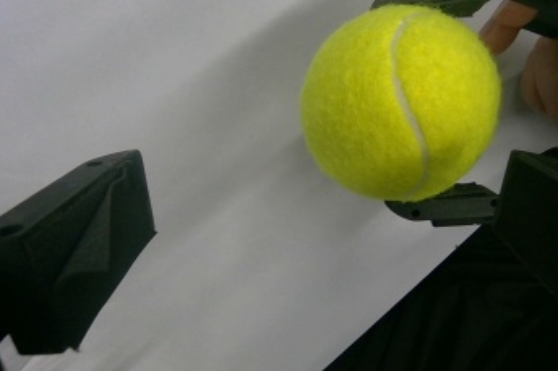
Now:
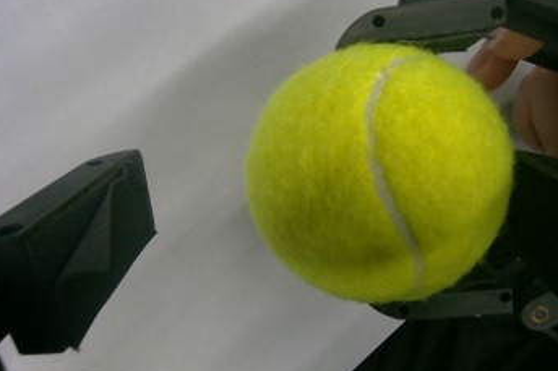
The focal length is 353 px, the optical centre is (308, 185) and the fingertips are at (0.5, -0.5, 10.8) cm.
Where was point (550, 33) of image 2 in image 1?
[539, 0]
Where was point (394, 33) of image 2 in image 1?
out of view
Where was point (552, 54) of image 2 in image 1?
[546, 22]
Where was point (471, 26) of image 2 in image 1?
out of view
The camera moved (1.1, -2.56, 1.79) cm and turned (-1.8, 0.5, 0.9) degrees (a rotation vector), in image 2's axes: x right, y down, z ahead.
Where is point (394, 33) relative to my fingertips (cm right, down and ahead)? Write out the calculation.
Match in image 1: out of view, so can't triangulate
Estimated depth: about 9.5 cm
Right of the camera = (x - centre x) * depth / focal length = (394 - 308) * 9.5 / 353 = 2.3 cm
Down from the camera = (y - centre y) * depth / focal length = (33 - 185) * 9.5 / 353 = -4.1 cm
Offset = (right, down, depth) - fingertips = (2.3, -4.1, 9.5) - (0.5, -0.5, 10.8) = (1.8, -3.6, -1.3) cm
Between the fingers? no
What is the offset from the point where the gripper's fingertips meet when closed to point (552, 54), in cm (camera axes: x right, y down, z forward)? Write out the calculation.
Match in image 1: (546, 22)
Lens distortion: small
Corrected for the turn = (546, 22) rotated by (1.8, -0.5, -0.9) degrees = (542, 6)
Shift in y = 6 - 54 = -48 px
Pixels from centre = 6 - 185 = -179 px
Depth = (focal length * move down - pixels from centre * move ahead) / shift = (353 * (-2.56) - (-179) * 1.79) / (-48) = (-903.68 - (-320.41)) / (-48) = -583.27 / (-48) = 12.2 cm
Right of the camera = (x - centre x) * depth / focal length = (552 - 308) * 12.2 / 353 = 8.4 cm
Down from the camera = (y - centre y) * depth / focal length = (54 - 185) * 12.2 / 353 = -4.5 cm
Offset = (right, down, depth) - fingertips = (8.4, -4.5, 12.2) - (0.5, -0.5, 10.8) = (7.9, -4.0, 1.4) cm
Between the fingers? no
